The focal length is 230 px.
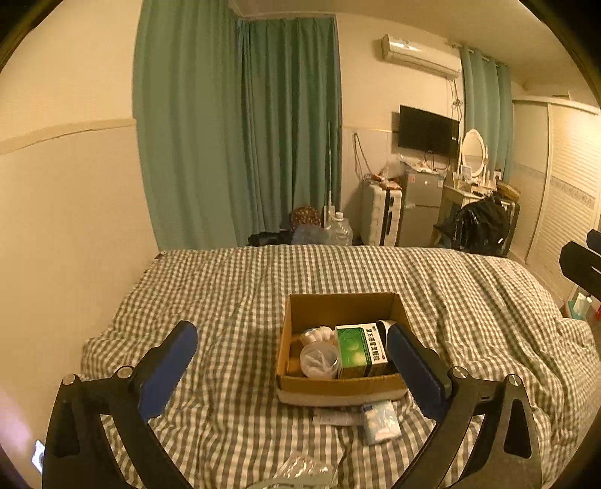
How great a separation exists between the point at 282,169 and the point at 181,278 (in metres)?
1.88

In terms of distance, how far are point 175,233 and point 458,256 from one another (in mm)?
1188

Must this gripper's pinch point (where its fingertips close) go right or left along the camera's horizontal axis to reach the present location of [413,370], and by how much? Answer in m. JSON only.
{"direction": "right", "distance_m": 0.051}

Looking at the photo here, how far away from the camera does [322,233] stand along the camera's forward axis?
1837 mm

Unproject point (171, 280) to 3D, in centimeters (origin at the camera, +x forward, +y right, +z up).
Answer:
(61.9, -35.6, -6.8)

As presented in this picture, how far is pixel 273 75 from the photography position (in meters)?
1.74

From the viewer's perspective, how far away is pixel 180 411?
0.33m

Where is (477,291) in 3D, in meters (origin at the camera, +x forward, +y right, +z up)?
(0.513, 0.549, -0.099)

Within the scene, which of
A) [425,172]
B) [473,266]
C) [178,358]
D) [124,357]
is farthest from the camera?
[425,172]

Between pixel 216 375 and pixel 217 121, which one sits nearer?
pixel 216 375

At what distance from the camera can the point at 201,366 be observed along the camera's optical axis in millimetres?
400

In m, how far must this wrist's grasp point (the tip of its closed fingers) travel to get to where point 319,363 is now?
0.24

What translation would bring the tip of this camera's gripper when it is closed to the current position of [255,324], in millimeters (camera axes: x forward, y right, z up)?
(371, -81, -114)

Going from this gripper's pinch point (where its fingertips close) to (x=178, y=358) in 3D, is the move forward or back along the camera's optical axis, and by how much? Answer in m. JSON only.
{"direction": "back", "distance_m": 0.047}

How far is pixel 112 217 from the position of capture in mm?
500

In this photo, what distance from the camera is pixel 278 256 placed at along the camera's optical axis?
0.72 m

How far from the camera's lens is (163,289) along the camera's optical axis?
58.1 cm

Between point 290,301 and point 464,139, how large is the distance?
102.69 inches

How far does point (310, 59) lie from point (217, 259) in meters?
2.20

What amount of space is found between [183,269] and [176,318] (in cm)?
22.3

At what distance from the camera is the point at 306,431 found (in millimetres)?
293

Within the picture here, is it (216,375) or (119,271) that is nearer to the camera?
(216,375)

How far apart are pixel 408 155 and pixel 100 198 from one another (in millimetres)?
2425

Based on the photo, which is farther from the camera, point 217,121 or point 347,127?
point 347,127

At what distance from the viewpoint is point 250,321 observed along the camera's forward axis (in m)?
0.50

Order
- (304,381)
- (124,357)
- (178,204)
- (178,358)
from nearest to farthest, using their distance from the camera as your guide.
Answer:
1. (178,358)
2. (304,381)
3. (124,357)
4. (178,204)

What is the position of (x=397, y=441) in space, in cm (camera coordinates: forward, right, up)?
(23.9, 16.1, -27.8)
